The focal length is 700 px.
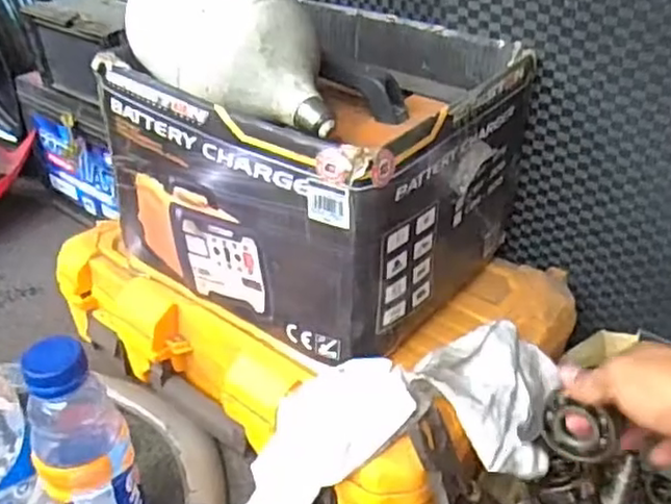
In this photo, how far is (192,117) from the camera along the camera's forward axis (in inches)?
20.16

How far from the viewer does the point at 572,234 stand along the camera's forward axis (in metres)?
0.685

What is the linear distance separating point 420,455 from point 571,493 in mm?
166

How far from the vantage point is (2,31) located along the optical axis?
3.019ft

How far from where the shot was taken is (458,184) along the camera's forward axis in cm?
54.4

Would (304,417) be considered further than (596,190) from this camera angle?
No

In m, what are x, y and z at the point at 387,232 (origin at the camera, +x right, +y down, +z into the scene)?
(0.037, -0.014, 0.499)

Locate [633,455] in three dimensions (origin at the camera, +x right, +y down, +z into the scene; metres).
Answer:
(0.227, 0.155, 0.543)

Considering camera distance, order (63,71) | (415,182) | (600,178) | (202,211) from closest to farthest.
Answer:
(415,182) < (202,211) < (600,178) < (63,71)

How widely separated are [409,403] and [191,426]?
24.2 cm

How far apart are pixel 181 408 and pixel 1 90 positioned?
62.9 cm

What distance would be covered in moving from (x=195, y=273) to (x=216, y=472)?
6.87 inches

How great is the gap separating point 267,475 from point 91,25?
1.685 ft

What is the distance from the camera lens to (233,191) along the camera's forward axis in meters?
0.525

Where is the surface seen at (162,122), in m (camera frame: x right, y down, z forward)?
(-0.134, -0.101, 0.544)

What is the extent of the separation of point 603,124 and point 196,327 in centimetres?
40.7

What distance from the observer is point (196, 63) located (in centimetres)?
50.7

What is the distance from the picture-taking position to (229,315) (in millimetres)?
617

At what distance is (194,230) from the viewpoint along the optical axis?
577mm

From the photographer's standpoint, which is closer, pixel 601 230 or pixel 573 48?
pixel 573 48

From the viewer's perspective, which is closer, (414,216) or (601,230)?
(414,216)

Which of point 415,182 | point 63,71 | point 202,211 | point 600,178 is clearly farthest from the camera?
point 63,71

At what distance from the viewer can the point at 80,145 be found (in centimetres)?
86.5
